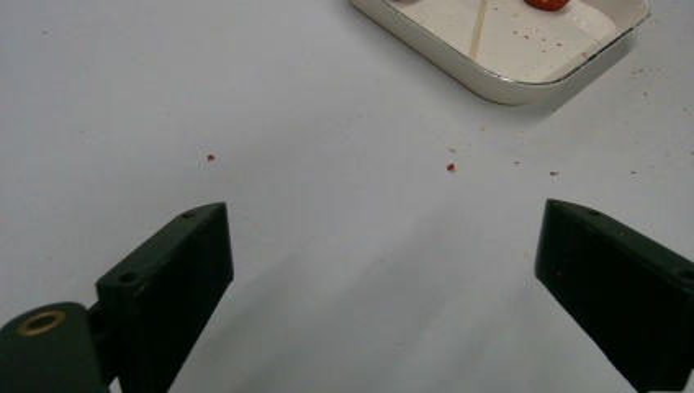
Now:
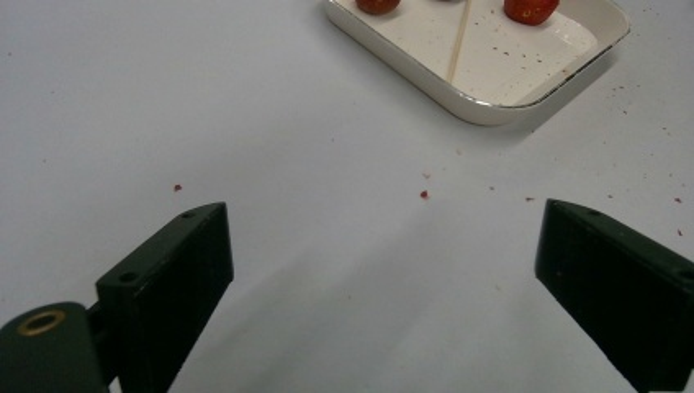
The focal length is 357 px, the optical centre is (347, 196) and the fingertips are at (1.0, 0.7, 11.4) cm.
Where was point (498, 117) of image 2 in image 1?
[521, 95]
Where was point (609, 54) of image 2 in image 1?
[629, 38]
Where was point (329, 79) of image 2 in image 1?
[354, 59]
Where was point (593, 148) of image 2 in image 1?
[615, 126]
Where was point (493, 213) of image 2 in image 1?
[519, 186]
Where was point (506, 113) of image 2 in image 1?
[530, 91]
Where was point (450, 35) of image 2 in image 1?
[470, 19]
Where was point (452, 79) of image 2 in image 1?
[475, 60]
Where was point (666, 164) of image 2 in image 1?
[688, 143]
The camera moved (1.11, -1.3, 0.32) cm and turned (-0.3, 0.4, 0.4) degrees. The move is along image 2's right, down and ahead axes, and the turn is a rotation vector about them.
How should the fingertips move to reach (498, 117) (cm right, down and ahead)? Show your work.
In image 1: (521, 95)
Lens distortion: small
With the camera's turn undone = (521, 95) rotated by (0.3, -0.4, -0.4) degrees = (517, 92)
Parallax in y = 92 − 117 = -25 px
Pixels from centre = 92 − 196 = -104 px
Depth = (focal length × move down − pixels from centre × move ahead) ÷ parallax = (357 × (-1.3) − (-104) × 0.32) ÷ (-25) = (-464.1 − (-33.28)) ÷ (-25) = -430.82 ÷ (-25) = 17.2 cm
Right of the camera = (x − centre x) × depth ÷ focal length = (498 − 347) × 17.2 ÷ 357 = 7.3 cm
Down from the camera = (y − centre y) × depth ÷ focal length = (117 − 196) × 17.2 ÷ 357 = -3.8 cm
Offset = (right, down, depth) − fingertips = (7.3, -3.8, 17.2) − (1.0, 0.7, 11.4) = (6.3, -4.5, 5.8) cm
Between the fingers? no
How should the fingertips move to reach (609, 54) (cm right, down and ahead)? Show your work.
In image 1: (629, 38)
Lens distortion: small
With the camera's turn undone = (629, 38) rotated by (0.3, -0.4, -0.4) degrees = (625, 35)
Parallax in y = 35 − 54 = -19 px
Pixels from centre = 35 − 196 = -161 px
Depth = (focal length × move down − pixels from centre × move ahead) ÷ parallax = (357 × (-1.3) − (-161) × 0.32) ÷ (-19) = (-464.1 − (-51.52)) ÷ (-19) = -412.58 ÷ (-19) = 21.7 cm
Right of the camera ≈ 16.2 cm
Down from the camera ≈ -8.8 cm
Offset = (right, down, depth) − fingertips = (16.2, -8.8, 21.7) − (1.0, 0.7, 11.4) = (15.2, -9.5, 10.3) cm
Between the fingers? no
